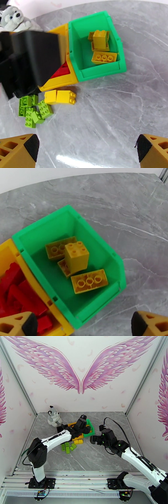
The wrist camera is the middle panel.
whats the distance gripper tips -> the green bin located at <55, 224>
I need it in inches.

The distance from the fingertips to the green bin located at <55, 224> is 7.9 inches.

